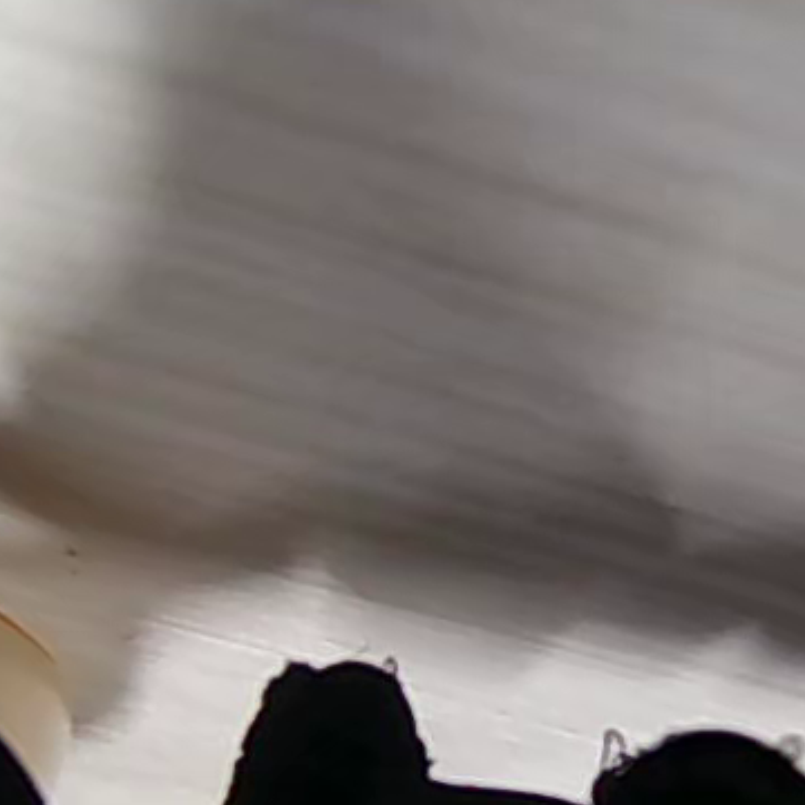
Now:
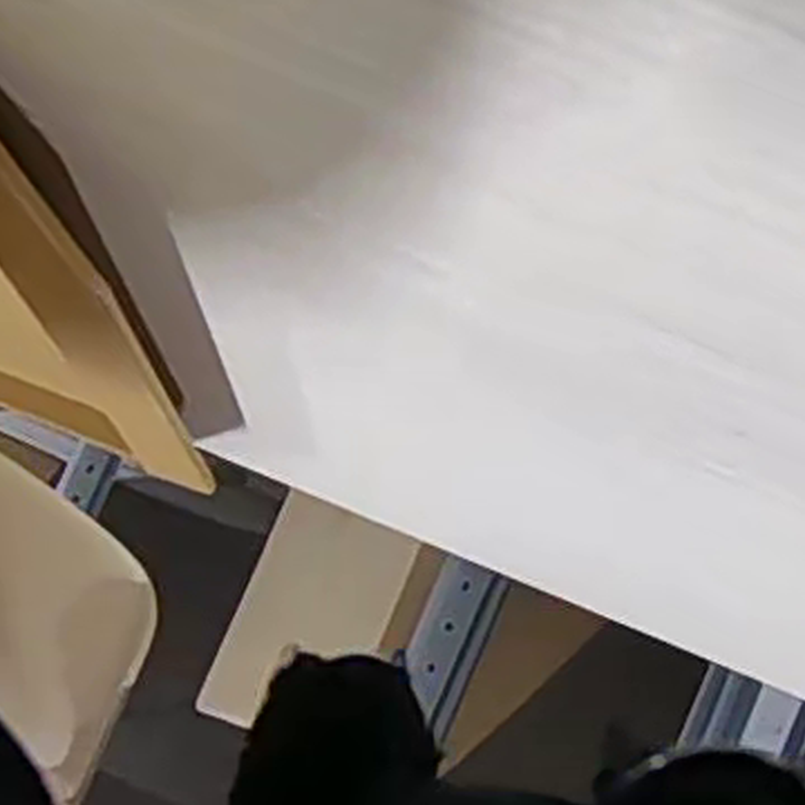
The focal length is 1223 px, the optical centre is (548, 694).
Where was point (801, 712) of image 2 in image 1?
out of view
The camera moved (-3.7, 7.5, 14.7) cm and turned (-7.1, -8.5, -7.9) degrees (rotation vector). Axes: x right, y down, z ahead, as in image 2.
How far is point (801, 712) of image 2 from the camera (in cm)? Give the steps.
Match in image 1: out of view, so can't triangulate
Depth ≈ 58.0 cm
